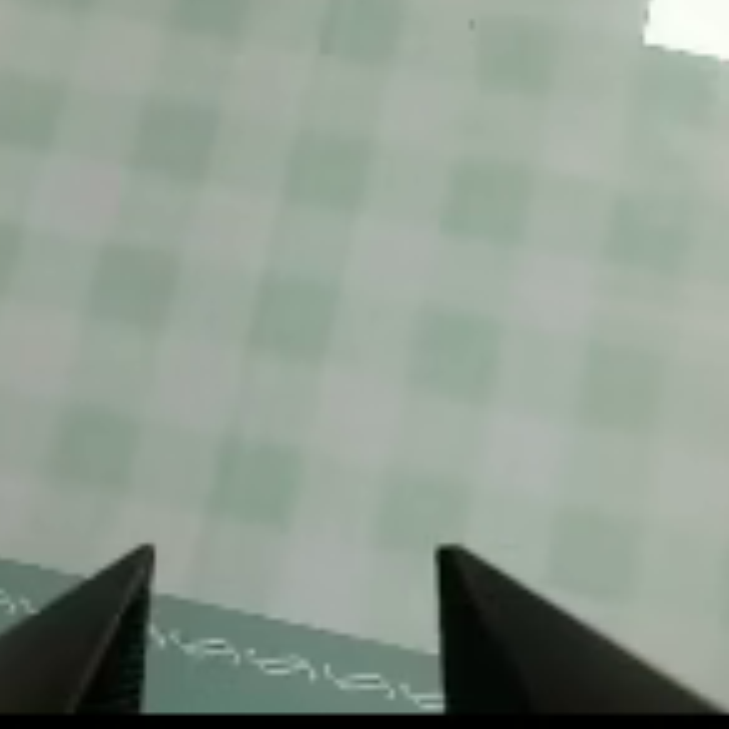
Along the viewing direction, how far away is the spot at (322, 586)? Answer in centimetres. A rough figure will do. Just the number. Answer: 52
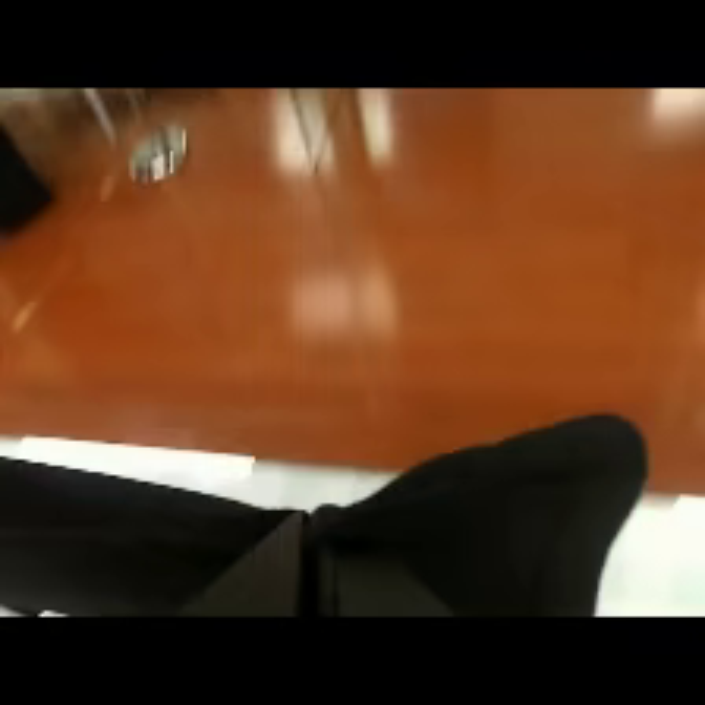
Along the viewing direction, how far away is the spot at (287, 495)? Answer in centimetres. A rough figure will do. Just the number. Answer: 76
